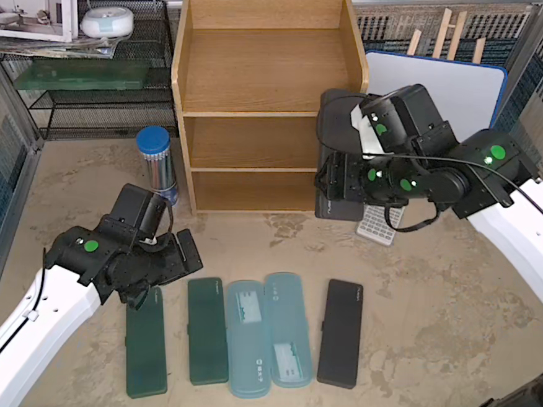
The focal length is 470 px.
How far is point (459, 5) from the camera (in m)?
1.006
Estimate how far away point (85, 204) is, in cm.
110.3
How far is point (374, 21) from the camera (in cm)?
104.2
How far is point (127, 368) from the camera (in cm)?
83.4
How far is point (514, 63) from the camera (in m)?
1.088
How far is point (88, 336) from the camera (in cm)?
91.0
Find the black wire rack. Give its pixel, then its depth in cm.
(134, 90), 95.9 cm
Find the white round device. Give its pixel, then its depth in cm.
(97, 22), 87.3 cm
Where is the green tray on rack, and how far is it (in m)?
(42, 74), 1.008 m
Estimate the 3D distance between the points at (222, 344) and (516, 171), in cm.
61.0
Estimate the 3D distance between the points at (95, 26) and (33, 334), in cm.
61.0
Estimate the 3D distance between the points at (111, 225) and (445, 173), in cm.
38.8
